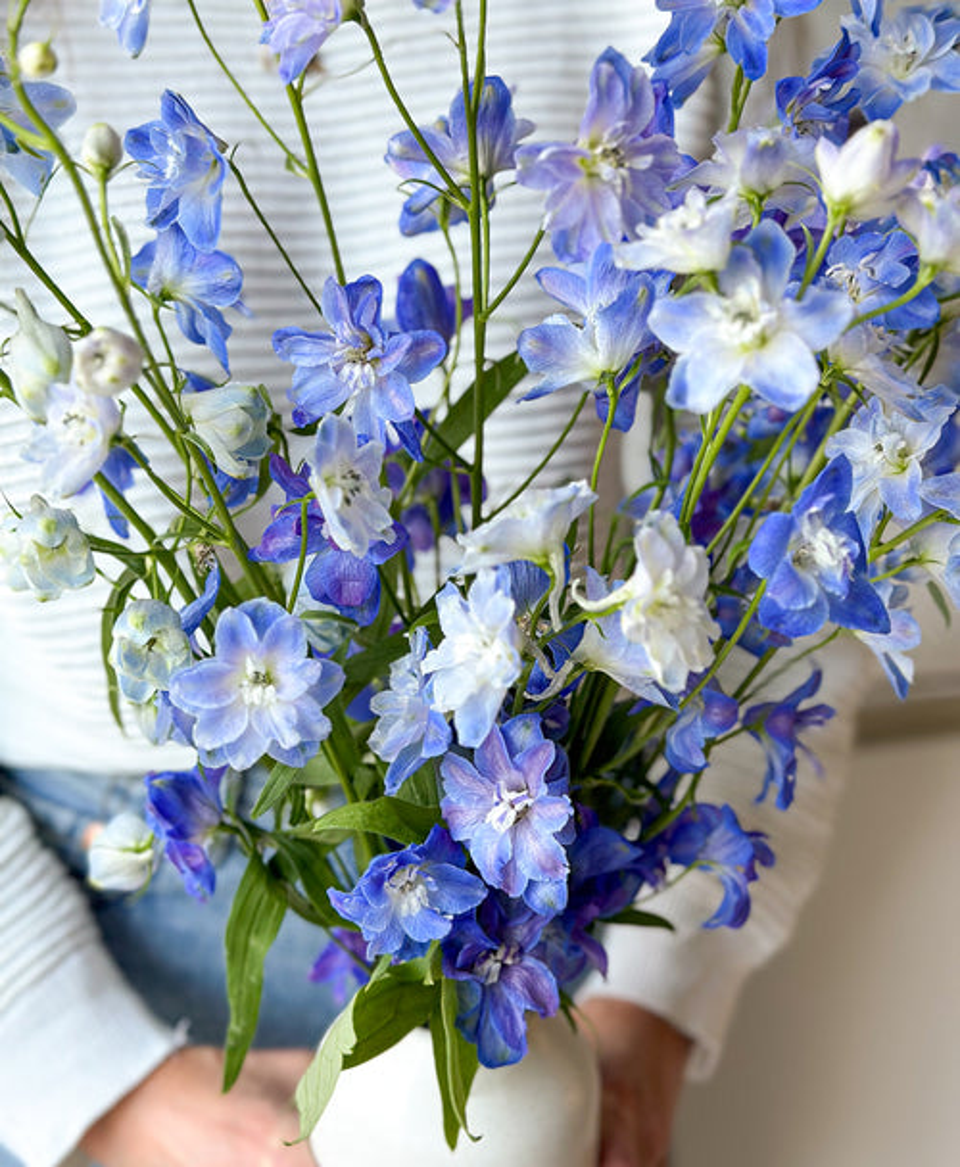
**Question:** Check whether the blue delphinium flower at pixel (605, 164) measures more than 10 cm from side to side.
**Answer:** nope

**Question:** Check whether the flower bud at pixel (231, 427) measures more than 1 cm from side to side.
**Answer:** yep

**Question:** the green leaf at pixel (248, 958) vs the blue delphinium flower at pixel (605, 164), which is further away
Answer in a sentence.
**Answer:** As for the green leaf at pixel (248, 958) and the blue delphinium flower at pixel (605, 164), the farther away is the green leaf.

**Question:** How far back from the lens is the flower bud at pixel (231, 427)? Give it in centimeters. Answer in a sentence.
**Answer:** Along the camera's viewing axis, the flower bud at pixel (231, 427) is 64.6 cm out.

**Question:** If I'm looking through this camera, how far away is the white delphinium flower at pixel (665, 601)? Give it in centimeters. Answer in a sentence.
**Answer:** In this image, the depth of the white delphinium flower at pixel (665, 601) is roughly 57.5 cm.

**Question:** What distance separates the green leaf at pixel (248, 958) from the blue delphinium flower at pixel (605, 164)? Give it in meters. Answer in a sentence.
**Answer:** The real-world distance between the green leaf at pixel (248, 958) and the blue delphinium flower at pixel (605, 164) is approximately 0.334 m.

